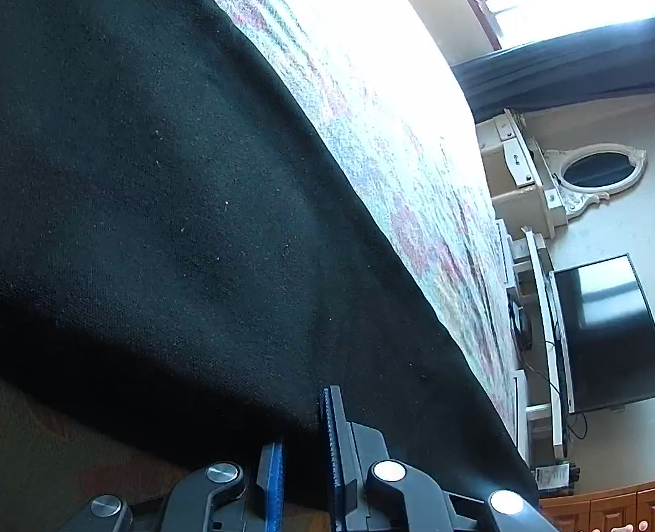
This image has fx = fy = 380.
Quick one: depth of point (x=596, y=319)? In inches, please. 60.9 in
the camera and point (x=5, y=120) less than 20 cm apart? yep
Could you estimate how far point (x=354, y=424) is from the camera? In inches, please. 3.9 in
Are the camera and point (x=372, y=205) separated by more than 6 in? yep
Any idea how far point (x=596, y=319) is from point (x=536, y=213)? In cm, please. 88.9 cm
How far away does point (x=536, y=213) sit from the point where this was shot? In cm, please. 220.6 cm
